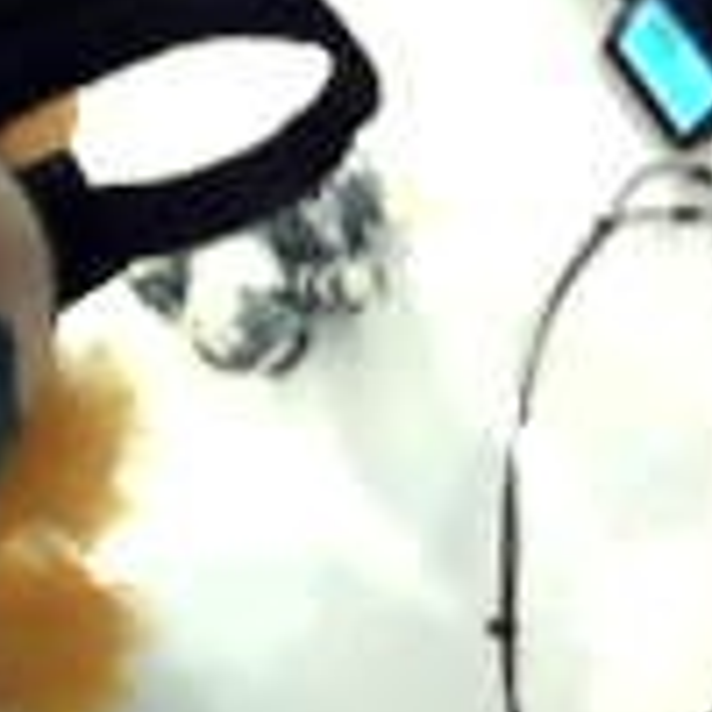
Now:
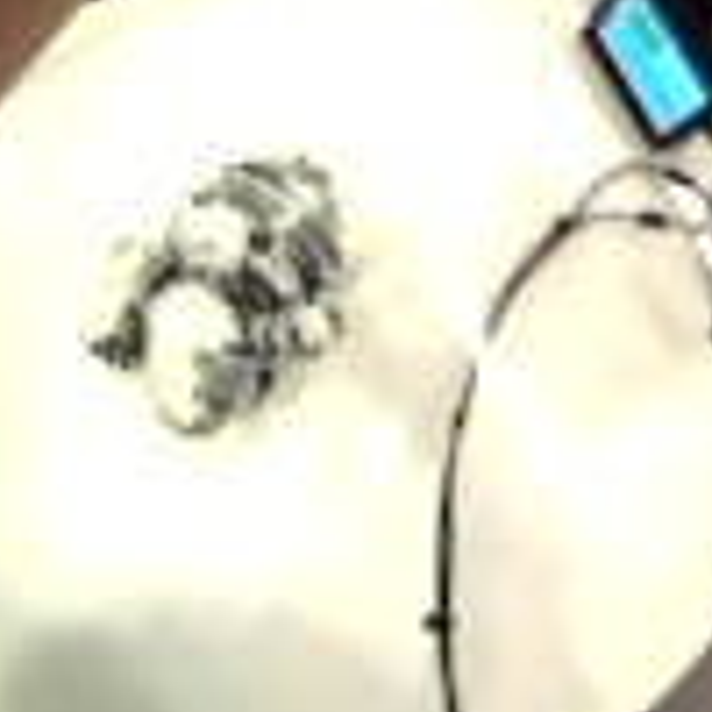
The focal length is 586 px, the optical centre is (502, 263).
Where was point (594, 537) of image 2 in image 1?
[652, 524]
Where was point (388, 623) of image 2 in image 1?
[448, 620]
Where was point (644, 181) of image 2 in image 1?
[674, 179]
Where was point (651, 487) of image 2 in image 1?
[706, 473]
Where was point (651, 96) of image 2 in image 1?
[672, 97]
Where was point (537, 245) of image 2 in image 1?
[582, 244]
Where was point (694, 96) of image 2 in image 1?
out of view
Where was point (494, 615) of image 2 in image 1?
[552, 609]
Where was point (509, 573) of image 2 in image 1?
[565, 562]
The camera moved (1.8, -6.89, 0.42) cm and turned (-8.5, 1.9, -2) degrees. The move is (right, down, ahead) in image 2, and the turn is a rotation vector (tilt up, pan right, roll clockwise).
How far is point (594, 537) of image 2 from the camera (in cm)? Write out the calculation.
In image 1: (652, 524)
Lens distortion: too large to triangulate
Depth ≈ 37.3 cm
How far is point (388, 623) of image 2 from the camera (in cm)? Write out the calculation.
In image 1: (448, 620)
Lens distortion: too large to triangulate
Depth ≈ 31.9 cm
